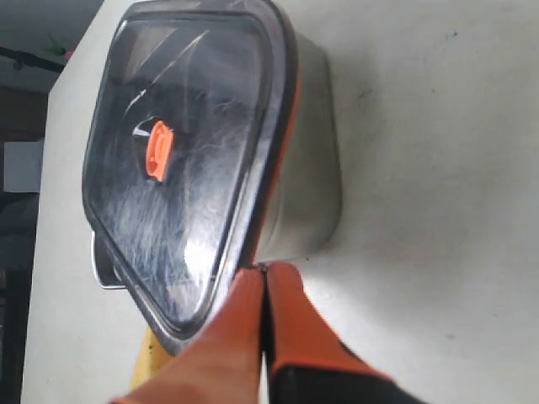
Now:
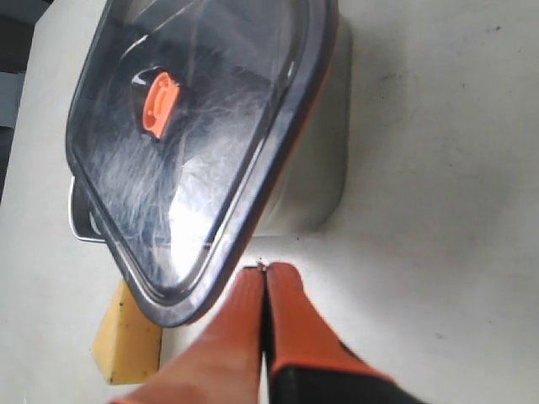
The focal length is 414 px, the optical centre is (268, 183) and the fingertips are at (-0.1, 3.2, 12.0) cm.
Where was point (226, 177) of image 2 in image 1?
[222, 208]
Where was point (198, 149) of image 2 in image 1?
[195, 186]
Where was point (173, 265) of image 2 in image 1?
[187, 299]
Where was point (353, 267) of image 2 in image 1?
[361, 279]
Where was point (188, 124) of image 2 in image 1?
[184, 164]
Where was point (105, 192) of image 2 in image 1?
[121, 239]
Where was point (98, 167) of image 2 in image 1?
[113, 216]
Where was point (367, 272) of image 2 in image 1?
[375, 282]
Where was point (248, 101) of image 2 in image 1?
[231, 135]
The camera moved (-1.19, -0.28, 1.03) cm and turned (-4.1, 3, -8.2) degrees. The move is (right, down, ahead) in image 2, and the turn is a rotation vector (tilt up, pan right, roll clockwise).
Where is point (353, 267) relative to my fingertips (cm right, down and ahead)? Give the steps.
Match in image 1: (361, 279)
Lens distortion: small
Without the rotation = (361, 279) rotated by (4.1, -3, 8.2) degrees = (325, 258)
Shift in x = 325 - 353 = -28 px
Pixels from centre = 325 - 268 = 57 px
Depth = (focal length * move right - pixels from centre * move ahead) / shift = (414 * (-1.19) - 57 * 1.03) / (-28) = (-492.66 - 58.71) / (-28) = -551.37 / (-28) = 19.7 cm
Right of the camera = (x - centre x) * depth / focal length = (353 - 268) * 19.7 / 414 = 4.0 cm
Down from the camera = (y - centre y) * depth / focal length = (267 - 183) * 19.7 / 414 = 4.0 cm
From the fingertips = (right, down, depth) - fingertips = (4.0, 4.0, 19.7) - (-0.1, 3.2, 12.0) = (4.1, 0.8, 7.7) cm
Is that point where the fingertips would close? no
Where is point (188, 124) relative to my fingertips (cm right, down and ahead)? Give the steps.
Match in image 1: (184, 164)
Lens distortion: small
Without the rotation = (184, 164) rotated by (4.1, -3, 8.2) degrees = (166, 120)
Shift in x = 166 - 188 = -22 px
Pixels from centre = 166 - 268 = -102 px
Depth = (focal length * move right - pixels from centre * move ahead) / shift = (414 * (-1.19) - (-102) * 1.03) / (-22) = (-492.66 - (-105.06)) / (-22) = -387.6 / (-22) = 17.6 cm
Right of the camera = (x - centre x) * depth / focal length = (188 - 268) * 17.6 / 414 = -3.4 cm
Down from the camera = (y - centre y) * depth / focal length = (124 - 183) * 17.6 / 414 = -2.5 cm
From the fingertips = (right, down, depth) - fingertips = (-3.4, -2.5, 17.6) - (-0.1, 3.2, 12.0) = (-3.3, -5.7, 5.6) cm
Is that point where the fingertips would close? no
